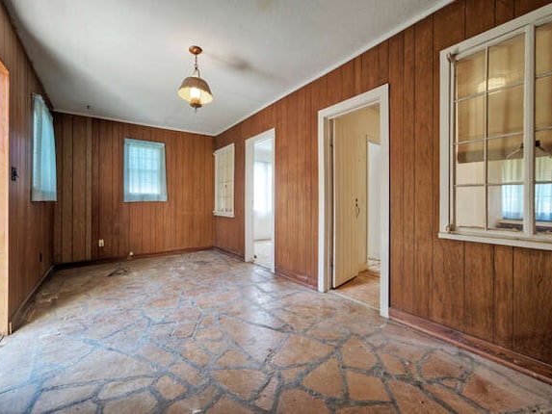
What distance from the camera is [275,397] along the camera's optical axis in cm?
141

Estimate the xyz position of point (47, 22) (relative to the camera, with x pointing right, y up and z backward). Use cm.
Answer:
(-197, 160, -228)

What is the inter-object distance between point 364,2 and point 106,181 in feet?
16.0

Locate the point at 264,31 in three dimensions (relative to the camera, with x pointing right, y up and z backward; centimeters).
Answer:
(-10, 160, -227)

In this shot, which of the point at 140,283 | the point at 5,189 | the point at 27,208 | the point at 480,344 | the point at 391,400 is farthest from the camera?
the point at 140,283

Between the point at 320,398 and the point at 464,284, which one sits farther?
the point at 464,284

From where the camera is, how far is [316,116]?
10.2ft

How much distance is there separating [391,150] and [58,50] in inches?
139

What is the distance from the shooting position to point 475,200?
1.82 meters

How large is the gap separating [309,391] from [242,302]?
1.44 m

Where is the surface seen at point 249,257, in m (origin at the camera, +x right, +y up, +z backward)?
(-0.48, -0.93, -4.64)

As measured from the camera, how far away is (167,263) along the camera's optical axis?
4.64 metres

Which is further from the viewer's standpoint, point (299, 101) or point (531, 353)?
point (299, 101)

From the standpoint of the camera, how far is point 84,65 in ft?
9.81

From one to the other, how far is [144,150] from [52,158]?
5.42ft

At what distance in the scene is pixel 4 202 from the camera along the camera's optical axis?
2171 millimetres

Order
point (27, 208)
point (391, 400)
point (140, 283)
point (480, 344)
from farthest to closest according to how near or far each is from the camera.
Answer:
point (140, 283) → point (27, 208) → point (480, 344) → point (391, 400)

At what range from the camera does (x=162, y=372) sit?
166 cm

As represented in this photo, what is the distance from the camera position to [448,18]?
1880 mm

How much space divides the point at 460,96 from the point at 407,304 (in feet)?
5.82

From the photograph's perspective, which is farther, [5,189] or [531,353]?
[5,189]

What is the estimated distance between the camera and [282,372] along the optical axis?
1.62m

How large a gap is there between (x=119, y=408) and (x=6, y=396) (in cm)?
70
